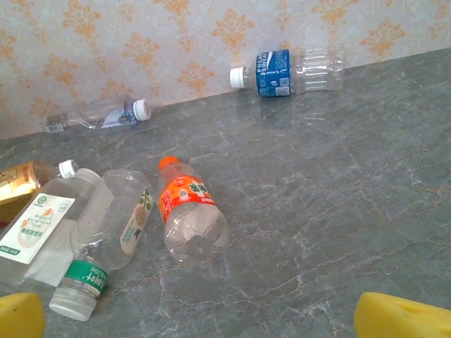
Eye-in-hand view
- Is the orange-labelled bottle at <191, 210> more than 10 centimeters in width?
Options: Yes | No
- No
- which is nearer, the blue-labelled bottle at <284, 64> or the orange-labelled bottle at <191, 210>
Options: the blue-labelled bottle | the orange-labelled bottle
- the orange-labelled bottle
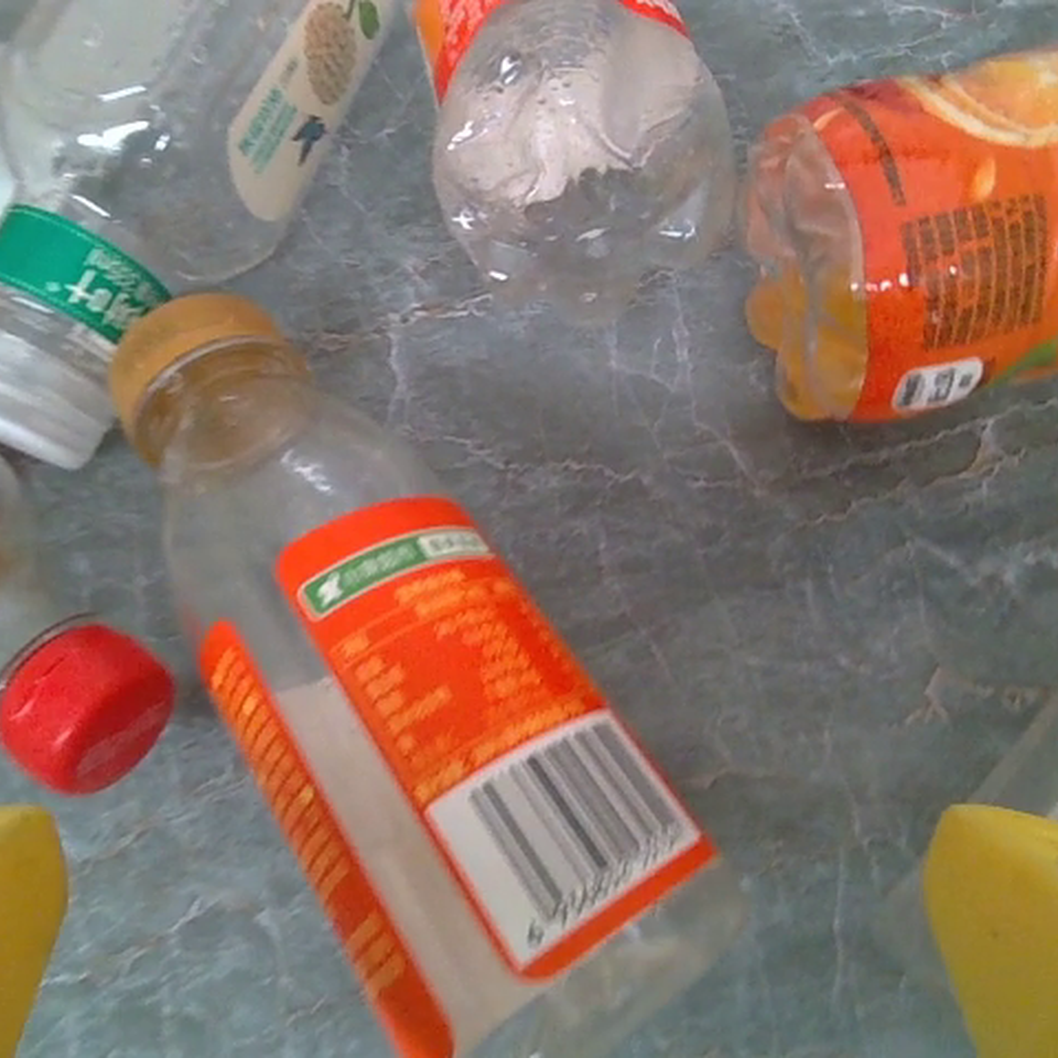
- Is the red cap more than 5 centimeters in width?
Options: Yes | No
- No
- which is nearer, the orange-labelled bottle or the red cap
Options: the orange-labelled bottle | the red cap
- the orange-labelled bottle
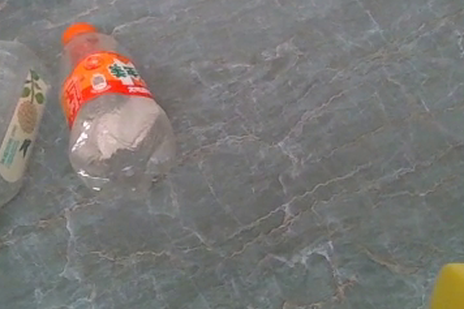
- Is the orange-label bottle more than 3 centimeters in width?
Options: No | Yes
- Yes
